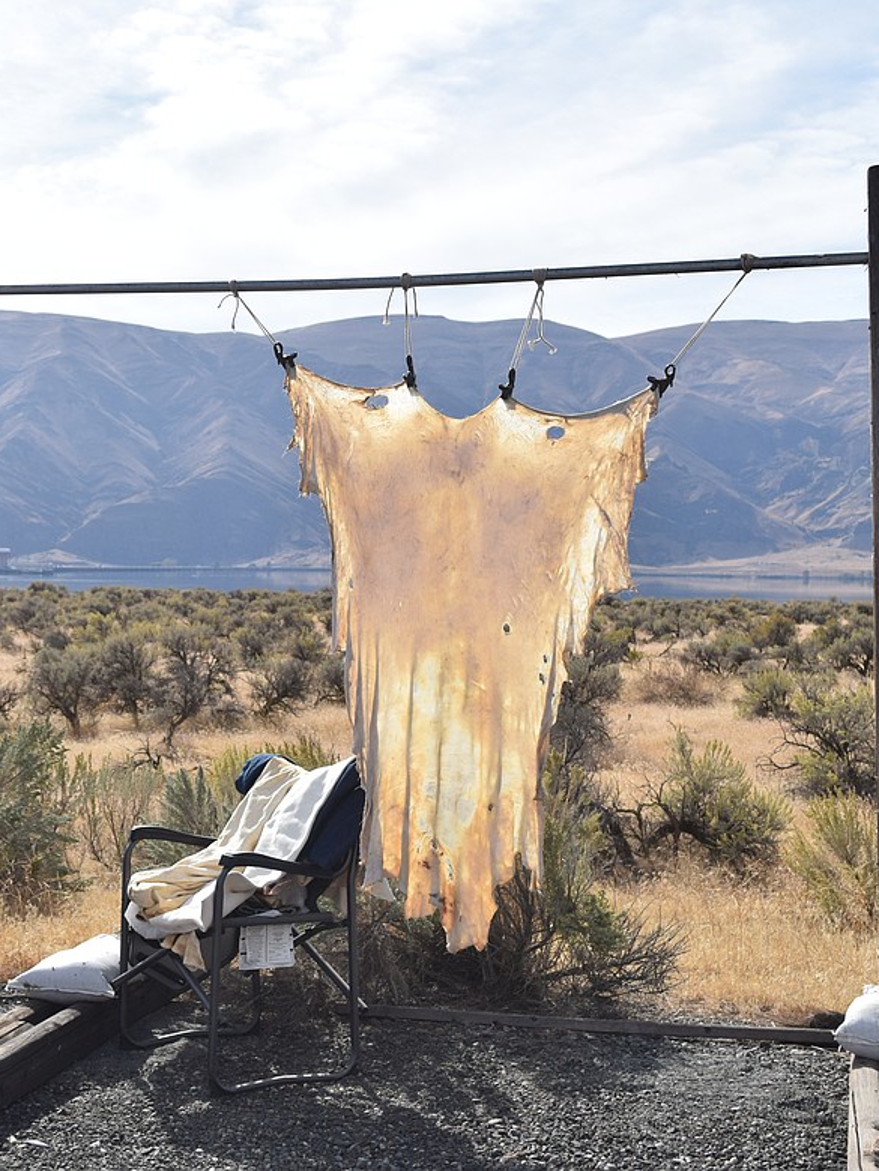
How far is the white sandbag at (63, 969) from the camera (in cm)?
425.0
